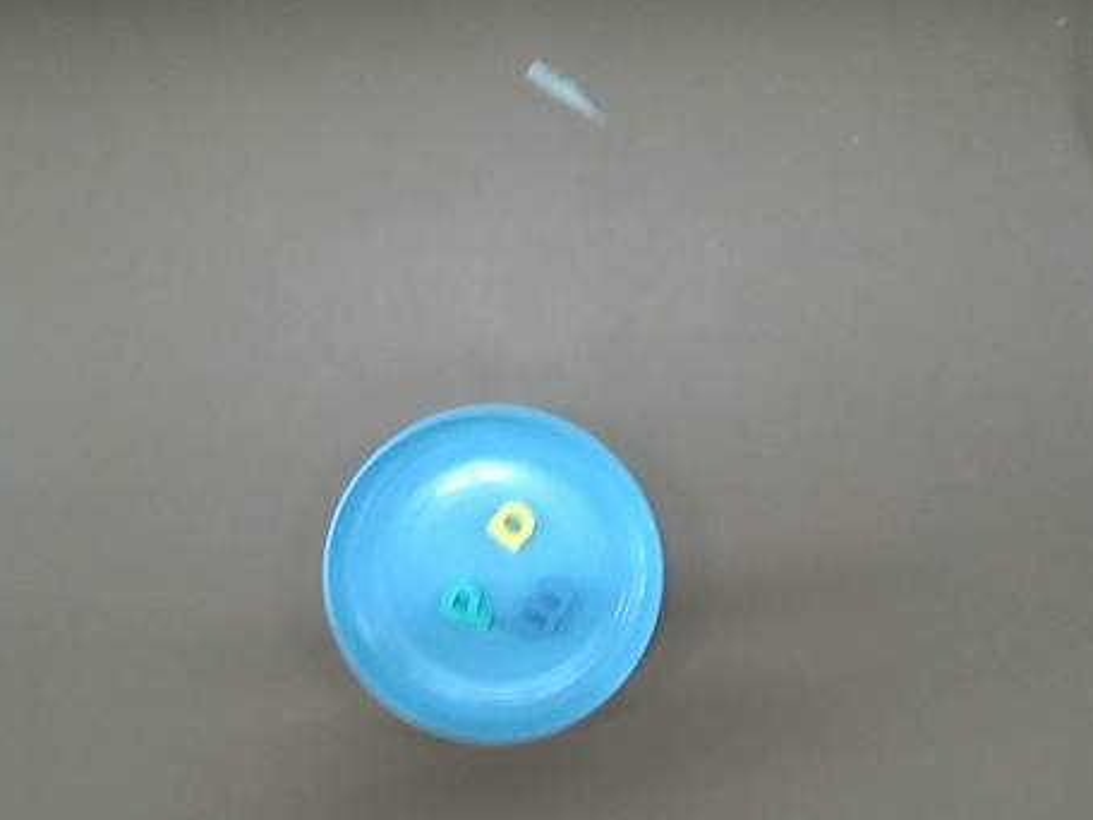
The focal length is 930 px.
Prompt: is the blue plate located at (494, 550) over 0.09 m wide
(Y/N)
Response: Y

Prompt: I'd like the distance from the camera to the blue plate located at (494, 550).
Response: roughly 55.8 cm

